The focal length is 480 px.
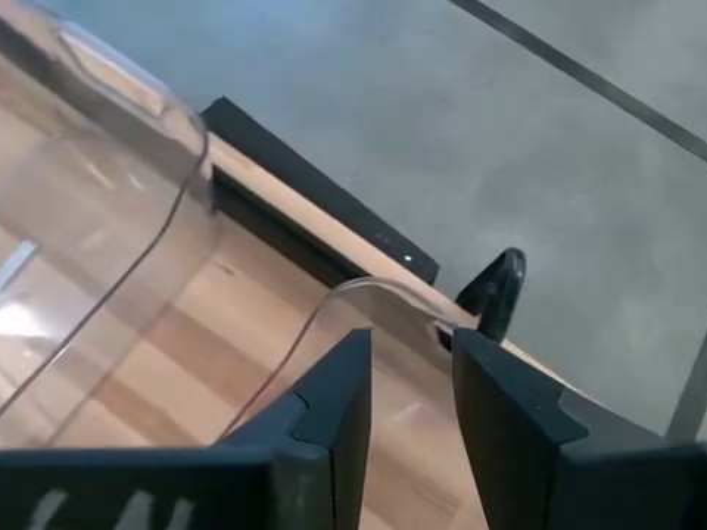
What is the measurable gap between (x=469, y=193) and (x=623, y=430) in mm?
1394

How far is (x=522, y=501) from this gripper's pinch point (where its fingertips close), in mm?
44

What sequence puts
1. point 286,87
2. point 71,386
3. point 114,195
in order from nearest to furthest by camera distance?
point 71,386
point 114,195
point 286,87

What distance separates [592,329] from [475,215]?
449 mm

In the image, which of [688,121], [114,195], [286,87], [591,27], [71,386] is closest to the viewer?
[71,386]

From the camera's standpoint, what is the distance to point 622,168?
1.491 metres

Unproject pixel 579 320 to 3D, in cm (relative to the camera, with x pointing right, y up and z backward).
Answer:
(62.1, -15.1, -128.3)

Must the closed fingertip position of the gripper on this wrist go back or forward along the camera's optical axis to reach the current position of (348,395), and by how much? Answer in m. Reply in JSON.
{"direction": "back", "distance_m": 0.037}

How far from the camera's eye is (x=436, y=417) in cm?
31.0

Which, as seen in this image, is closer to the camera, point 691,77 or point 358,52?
point 358,52

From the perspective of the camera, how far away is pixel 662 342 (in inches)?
50.47

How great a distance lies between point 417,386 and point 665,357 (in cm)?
126.4

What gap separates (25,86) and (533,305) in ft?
3.945

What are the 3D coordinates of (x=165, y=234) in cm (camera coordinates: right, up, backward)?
(-13.1, 2.1, -34.0)

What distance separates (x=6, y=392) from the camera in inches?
11.59

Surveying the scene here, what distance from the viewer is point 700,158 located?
60.62 inches

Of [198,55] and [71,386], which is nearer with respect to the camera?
[71,386]

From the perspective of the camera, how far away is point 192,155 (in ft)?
1.185

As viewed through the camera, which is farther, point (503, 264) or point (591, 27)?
point (591, 27)

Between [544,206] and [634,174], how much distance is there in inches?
14.02

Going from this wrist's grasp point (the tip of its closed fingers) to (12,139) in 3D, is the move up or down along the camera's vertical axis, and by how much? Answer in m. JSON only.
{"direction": "up", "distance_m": 0.111}

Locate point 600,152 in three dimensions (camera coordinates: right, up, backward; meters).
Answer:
(0.798, 0.364, -1.507)

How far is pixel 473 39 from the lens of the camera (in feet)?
5.352

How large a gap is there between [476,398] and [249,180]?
0.964 feet

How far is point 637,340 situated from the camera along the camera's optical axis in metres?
1.276

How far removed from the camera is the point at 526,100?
1.555 meters

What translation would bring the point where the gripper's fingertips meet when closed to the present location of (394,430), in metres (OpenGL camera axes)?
(0.011, -0.087, -0.197)
